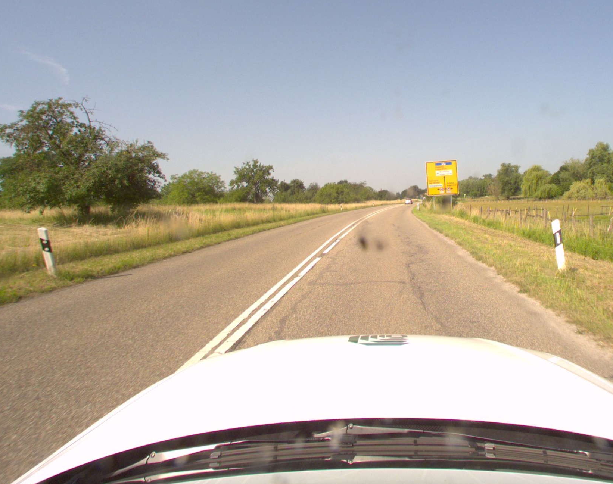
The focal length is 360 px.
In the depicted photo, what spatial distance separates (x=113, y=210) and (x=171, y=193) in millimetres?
48944

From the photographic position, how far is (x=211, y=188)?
7469 cm

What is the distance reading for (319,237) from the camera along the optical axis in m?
14.8

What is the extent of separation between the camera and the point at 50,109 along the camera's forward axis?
2324 centimetres

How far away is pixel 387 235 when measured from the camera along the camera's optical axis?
46.8 ft

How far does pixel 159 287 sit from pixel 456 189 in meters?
32.2

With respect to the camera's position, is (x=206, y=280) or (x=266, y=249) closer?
(x=206, y=280)

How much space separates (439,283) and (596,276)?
9.34 feet

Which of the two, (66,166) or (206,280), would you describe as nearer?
(206,280)

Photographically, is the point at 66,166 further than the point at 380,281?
Yes

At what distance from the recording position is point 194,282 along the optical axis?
7.47 meters

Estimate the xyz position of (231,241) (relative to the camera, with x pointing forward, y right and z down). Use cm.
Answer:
(1481, -273, -6)

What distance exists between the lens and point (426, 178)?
113ft

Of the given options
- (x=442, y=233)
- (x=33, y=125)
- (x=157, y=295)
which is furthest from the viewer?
(x=33, y=125)

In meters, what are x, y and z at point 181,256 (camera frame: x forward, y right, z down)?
(11.18, -3.38, 0.36)

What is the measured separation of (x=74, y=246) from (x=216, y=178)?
2581 inches

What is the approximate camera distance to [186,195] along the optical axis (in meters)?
70.2

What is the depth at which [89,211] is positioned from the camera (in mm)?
23895

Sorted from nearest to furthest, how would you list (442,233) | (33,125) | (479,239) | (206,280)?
(206,280) < (479,239) < (442,233) < (33,125)

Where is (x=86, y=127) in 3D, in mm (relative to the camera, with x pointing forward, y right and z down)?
(23945, -12893, -6919)

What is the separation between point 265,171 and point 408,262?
6473cm

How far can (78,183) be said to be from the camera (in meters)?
21.9

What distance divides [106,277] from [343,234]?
29.9ft
